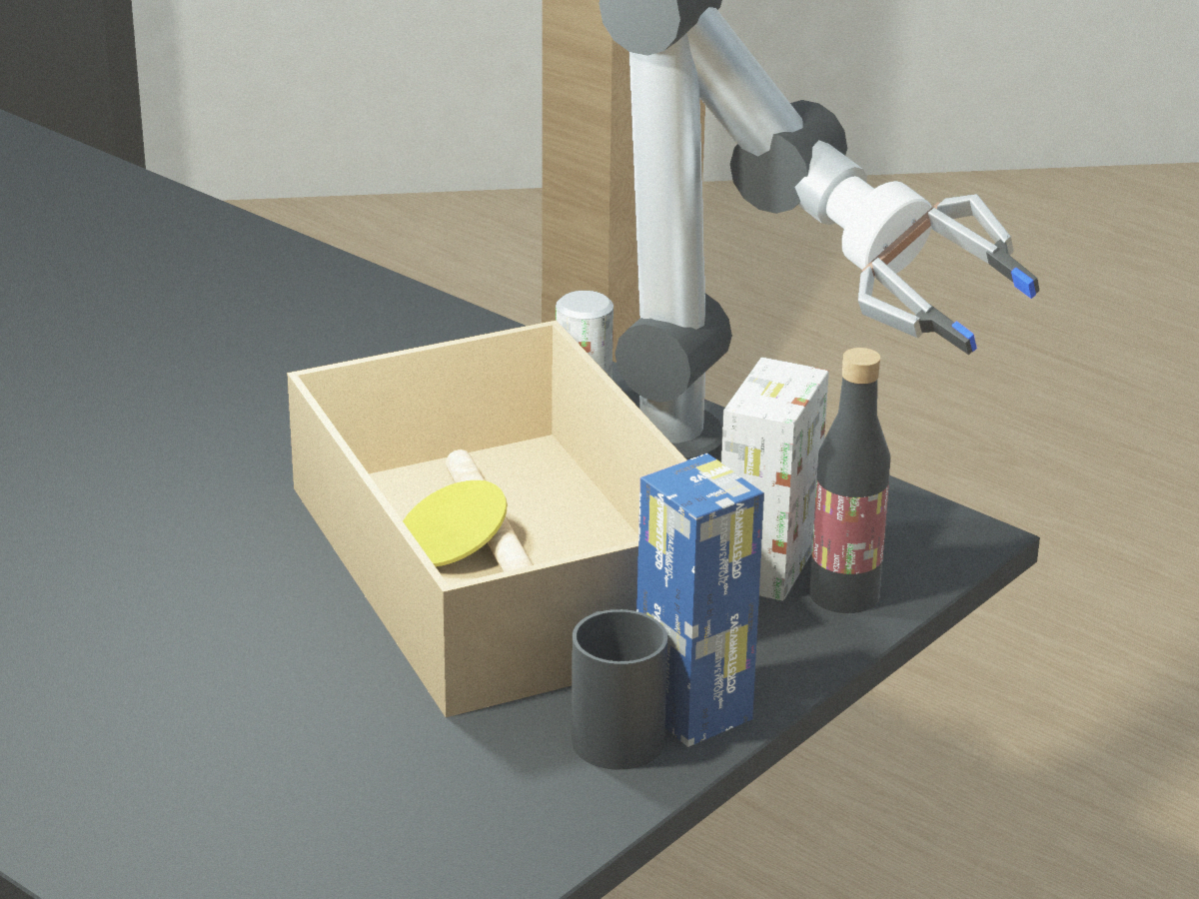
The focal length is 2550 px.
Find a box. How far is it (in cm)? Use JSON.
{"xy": [779, 460], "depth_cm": 210.5}
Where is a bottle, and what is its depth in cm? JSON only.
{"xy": [851, 494], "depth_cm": 209.8}
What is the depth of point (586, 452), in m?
2.333
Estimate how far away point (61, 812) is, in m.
1.915
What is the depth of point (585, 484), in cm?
232.7
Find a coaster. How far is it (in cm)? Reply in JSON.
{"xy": [457, 519], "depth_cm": 222.2}
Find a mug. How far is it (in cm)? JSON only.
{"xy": [618, 688], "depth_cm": 192.9}
